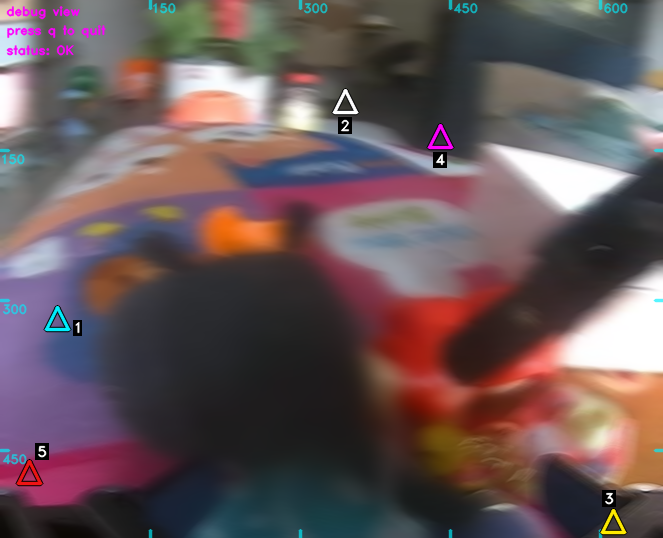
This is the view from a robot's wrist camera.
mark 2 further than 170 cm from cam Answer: Yes.
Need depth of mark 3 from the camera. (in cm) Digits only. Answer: 7.1
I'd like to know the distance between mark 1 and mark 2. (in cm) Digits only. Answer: 393.7
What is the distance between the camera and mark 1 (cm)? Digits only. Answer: 21.2
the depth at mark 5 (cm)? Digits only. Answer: 13.6
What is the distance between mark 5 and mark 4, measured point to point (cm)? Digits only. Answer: 213.9
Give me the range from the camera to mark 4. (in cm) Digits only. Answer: 209.4
